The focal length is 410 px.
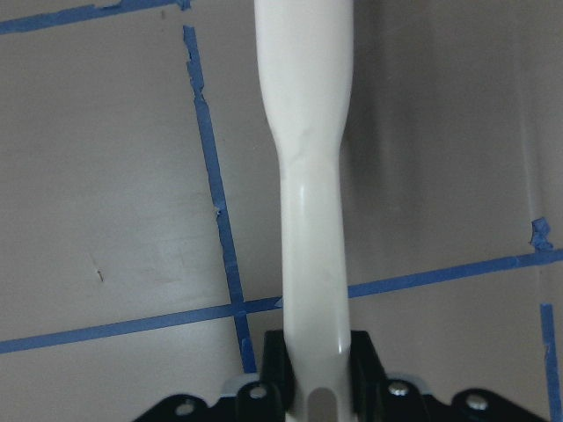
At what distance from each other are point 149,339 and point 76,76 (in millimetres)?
210

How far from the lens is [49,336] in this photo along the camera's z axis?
327 millimetres

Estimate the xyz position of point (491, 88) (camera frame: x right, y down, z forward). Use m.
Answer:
(0.155, -0.093, 0.304)

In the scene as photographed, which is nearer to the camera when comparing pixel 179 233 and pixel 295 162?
pixel 295 162

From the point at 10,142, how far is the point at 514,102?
15.00 inches

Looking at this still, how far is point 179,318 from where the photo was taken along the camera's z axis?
325mm

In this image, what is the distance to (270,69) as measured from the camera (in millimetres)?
156

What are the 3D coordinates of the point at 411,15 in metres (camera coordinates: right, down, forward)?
(0.093, -0.144, 0.298)

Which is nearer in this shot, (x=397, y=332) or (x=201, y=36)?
(x=201, y=36)

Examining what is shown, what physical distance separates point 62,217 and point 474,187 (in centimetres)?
31.8

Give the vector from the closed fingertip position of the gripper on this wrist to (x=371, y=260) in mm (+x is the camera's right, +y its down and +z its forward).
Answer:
(56, -20, 159)

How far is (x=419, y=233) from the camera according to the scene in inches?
12.46

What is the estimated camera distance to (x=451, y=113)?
1.003 ft

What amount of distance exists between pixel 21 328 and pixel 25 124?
0.530 feet

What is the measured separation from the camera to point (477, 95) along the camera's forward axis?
0.304m

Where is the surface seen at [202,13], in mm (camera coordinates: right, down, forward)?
(-59, -146, 298)

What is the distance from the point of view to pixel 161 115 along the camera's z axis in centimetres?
30.7

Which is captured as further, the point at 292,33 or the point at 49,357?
the point at 49,357

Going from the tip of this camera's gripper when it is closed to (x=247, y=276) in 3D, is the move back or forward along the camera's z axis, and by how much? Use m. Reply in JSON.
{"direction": "forward", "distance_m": 0.161}

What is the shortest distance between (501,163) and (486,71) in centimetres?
6.9

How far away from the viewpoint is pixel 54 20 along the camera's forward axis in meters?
0.298

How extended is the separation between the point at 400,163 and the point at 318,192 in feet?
0.594

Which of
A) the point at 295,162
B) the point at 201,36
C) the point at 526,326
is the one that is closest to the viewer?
the point at 295,162

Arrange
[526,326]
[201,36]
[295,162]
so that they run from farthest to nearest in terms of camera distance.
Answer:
[526,326] > [201,36] > [295,162]

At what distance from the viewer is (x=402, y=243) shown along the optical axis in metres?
0.317

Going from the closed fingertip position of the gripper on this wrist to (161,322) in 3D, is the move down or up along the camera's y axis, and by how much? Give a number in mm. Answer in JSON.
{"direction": "down", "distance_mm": 30}

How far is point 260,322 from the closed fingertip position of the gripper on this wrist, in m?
0.171
